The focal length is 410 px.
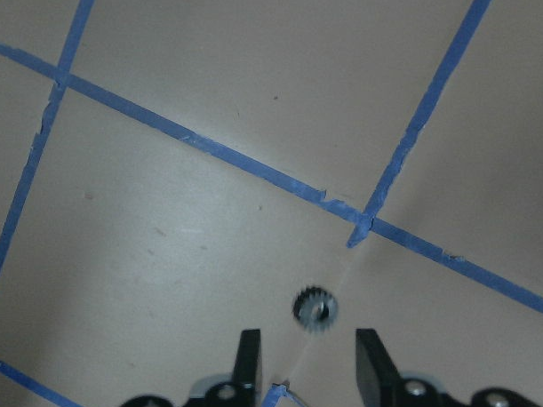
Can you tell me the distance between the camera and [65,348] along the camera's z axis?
0.333 m

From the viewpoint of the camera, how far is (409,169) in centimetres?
27.7

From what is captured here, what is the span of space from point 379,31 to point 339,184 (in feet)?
0.339

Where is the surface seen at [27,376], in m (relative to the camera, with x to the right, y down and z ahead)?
(-0.201, 0.143, 0.341)

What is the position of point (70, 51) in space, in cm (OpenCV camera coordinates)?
(-14.6, -11.1, 30.1)

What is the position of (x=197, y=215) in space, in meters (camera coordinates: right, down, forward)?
(-0.054, 0.009, 0.303)

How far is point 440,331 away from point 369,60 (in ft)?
0.630

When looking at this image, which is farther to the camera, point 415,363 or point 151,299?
point 151,299

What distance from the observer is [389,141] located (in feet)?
0.908

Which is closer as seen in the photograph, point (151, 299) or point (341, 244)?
point (341, 244)

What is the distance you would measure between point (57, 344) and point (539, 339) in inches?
14.20

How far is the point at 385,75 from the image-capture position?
27.2cm

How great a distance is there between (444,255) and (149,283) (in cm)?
21.5

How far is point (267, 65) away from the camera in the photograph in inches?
11.12

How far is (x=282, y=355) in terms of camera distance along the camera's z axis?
0.307 metres

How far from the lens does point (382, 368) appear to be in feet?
0.409

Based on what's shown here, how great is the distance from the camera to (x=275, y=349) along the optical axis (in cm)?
30.7

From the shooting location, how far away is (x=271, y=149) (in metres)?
0.289

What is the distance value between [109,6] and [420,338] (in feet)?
1.054

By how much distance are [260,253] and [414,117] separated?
0.141m

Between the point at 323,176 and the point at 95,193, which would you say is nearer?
the point at 323,176
